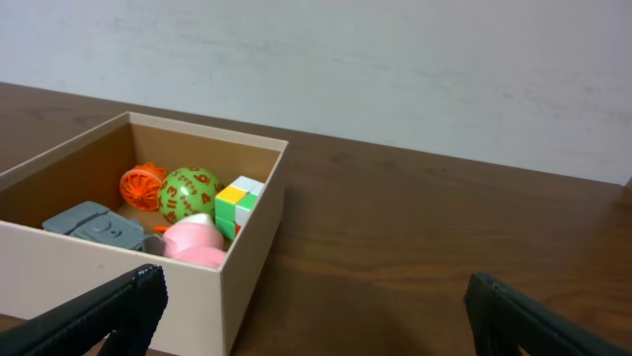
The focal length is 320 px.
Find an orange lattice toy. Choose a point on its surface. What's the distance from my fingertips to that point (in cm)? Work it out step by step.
Where the fingertips would meet: at (312, 294), depth ~ 9.5 cm
Orange lattice toy: at (141, 179), depth ~ 34.3 cm
Forward = object depth - fingertip depth = 34.3 - 9.5 = 24.8 cm
Right of the fingertips ~ -18.4 cm
Down from the fingertips ~ -3.2 cm
Distance = sqrt(forward**2 + right**2 + down**2) = sqrt(24.8**2 + (-18.4)**2 + (-3.2)**2) = 31.0 cm
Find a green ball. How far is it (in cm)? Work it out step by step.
Location: (192, 186)
Opposite edges: (158, 195), (214, 195)
Size in pixels = 214 - 158 = 56 px
Physical size ~ 5.6 cm
Distance from the camera = focal length * physical size / size in pixels = 320 * 5.6 / 56 = 32.0 cm
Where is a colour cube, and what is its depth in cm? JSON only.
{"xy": [235, 199], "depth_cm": 31.3}
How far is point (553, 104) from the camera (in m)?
0.538
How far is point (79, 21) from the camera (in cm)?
55.7
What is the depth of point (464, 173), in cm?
55.3
